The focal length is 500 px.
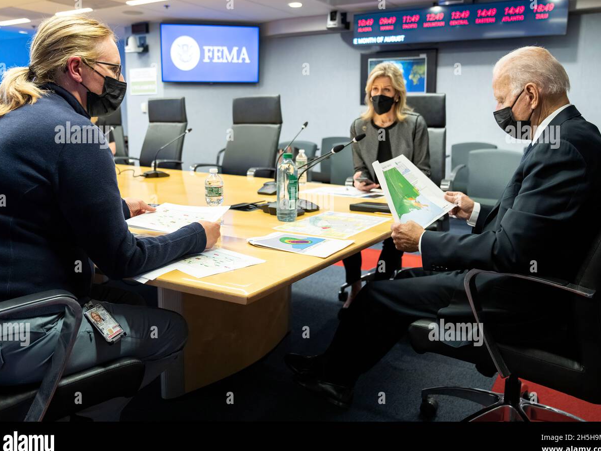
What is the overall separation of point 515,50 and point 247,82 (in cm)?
570

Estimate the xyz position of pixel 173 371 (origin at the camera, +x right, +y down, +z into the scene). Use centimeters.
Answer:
(-48, 55, 189)

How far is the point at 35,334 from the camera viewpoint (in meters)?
1.08

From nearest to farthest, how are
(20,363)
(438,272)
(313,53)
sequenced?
(20,363), (438,272), (313,53)

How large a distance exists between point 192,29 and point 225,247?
5.88 meters

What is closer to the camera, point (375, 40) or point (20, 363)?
point (20, 363)

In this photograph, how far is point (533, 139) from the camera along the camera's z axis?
4.85 ft

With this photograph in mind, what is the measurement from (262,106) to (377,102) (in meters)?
1.26

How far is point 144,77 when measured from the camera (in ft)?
23.7

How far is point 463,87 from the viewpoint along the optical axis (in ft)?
18.1

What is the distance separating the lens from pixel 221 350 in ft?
6.65

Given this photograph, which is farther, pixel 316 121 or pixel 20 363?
pixel 316 121

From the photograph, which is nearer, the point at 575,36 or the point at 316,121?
the point at 575,36

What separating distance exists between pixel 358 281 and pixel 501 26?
11.4ft

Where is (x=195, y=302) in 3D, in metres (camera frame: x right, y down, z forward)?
(-0.39, 0.29, 1.89)

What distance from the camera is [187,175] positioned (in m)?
3.31

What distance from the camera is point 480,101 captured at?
5.47 m

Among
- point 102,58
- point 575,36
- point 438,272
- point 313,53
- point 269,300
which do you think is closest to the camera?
point 102,58

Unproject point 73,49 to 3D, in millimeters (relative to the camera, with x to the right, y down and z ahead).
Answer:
(-578, -448, 1280)

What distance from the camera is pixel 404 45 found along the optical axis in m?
5.72

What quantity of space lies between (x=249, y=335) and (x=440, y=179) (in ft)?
5.87

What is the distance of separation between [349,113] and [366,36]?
3.16 feet

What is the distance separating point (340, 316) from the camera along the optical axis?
106 inches
